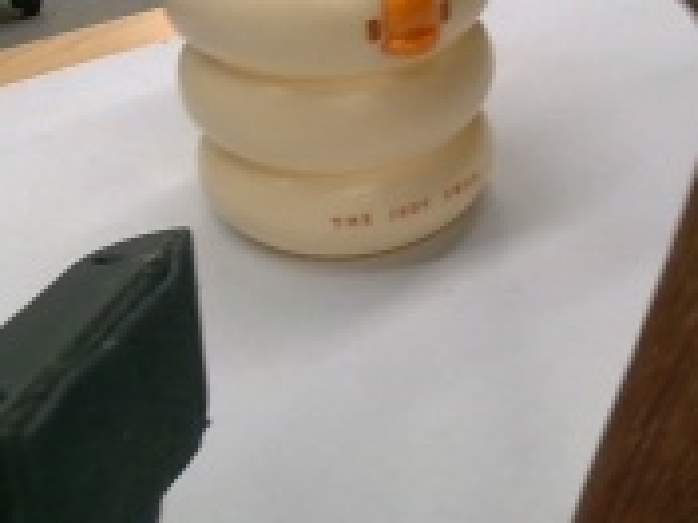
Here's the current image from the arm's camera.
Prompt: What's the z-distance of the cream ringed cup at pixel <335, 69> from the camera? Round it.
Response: about 24 centimeters

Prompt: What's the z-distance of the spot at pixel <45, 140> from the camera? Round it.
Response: about 37 centimeters

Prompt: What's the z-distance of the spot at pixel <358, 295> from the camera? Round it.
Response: about 27 centimeters

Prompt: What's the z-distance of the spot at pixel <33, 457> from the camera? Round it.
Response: about 7 centimeters

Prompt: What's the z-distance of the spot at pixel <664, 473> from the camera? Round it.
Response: about 11 centimeters

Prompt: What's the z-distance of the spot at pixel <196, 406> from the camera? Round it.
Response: about 10 centimeters

